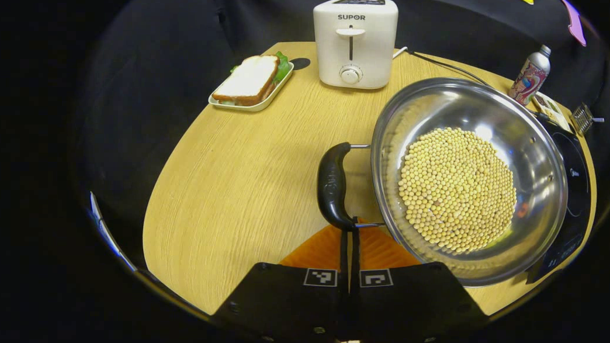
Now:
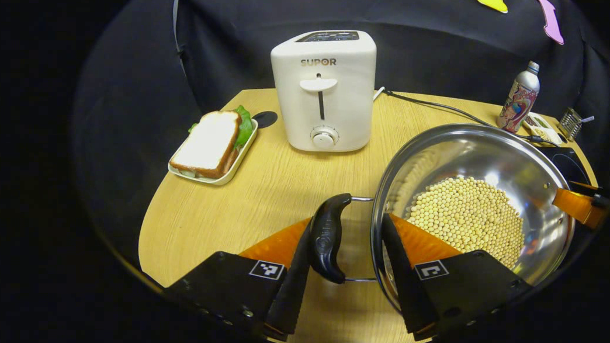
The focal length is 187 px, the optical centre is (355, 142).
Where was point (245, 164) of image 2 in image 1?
[280, 95]
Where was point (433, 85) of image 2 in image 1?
[454, 53]
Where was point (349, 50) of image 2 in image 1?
[376, 11]
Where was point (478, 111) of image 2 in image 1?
[493, 81]
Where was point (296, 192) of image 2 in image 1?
[321, 118]
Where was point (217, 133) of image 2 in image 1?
[258, 70]
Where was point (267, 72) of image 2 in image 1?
[304, 27]
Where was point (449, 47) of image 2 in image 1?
[472, 21]
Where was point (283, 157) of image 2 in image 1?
[313, 90]
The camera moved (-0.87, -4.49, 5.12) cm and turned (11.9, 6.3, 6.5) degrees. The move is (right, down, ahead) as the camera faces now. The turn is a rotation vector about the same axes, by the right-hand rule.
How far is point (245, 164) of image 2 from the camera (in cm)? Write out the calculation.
In image 1: (280, 95)
Lens distortion: too large to triangulate
Depth by eye ≈ 22.2 cm
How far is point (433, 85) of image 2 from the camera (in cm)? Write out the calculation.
In image 1: (454, 53)
Lens distortion: too large to triangulate
Depth by eye ≈ 48.9 cm
